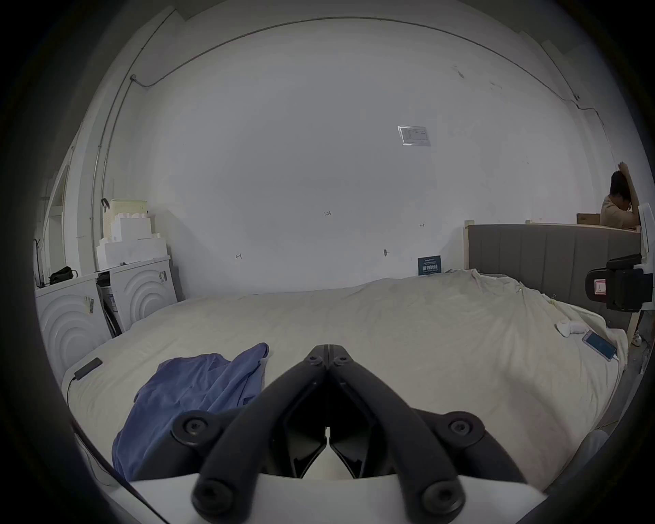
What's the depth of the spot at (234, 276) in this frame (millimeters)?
1258 mm

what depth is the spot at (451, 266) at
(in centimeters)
118.3 cm

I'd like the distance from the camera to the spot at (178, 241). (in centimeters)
124.2 cm

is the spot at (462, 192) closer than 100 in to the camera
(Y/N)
Y

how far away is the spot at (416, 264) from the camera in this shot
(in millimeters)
1193 mm

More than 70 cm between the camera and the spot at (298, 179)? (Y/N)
Y

